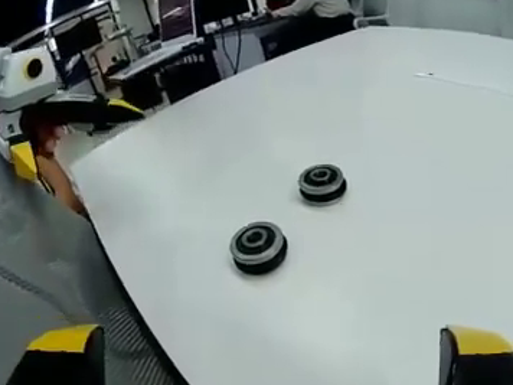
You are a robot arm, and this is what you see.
- How wide does the hand have to open to take the small metal wheel seen at (258,244)?
- 4.4 cm.
- What is the distance between the camera and the small metal wheel seen at (258,244)?
- 22.5 cm.
